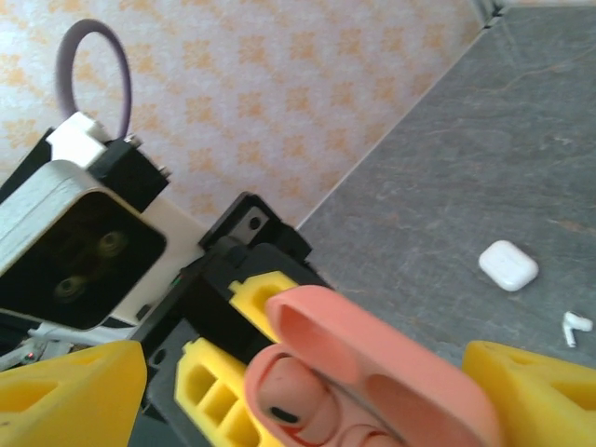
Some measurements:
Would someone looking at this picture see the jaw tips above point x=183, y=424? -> Yes.
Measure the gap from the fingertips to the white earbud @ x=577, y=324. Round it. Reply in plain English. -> The straight-line distance between the gripper tips and the white earbud @ x=577, y=324 is 36 centimeters.
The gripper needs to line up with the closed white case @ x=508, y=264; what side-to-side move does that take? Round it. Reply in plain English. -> Lining my fingers up with the closed white case @ x=508, y=264 takes a sideways move of 23 centimeters right.
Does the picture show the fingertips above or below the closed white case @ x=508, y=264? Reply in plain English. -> In the picture, the fingertips are below the closed white case @ x=508, y=264.
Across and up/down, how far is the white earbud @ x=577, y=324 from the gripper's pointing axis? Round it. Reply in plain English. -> In the gripper's frame, pointing the fingers straight at the white earbud @ x=577, y=324 calls for a shift of 26 centimeters right and 17 centimeters down.
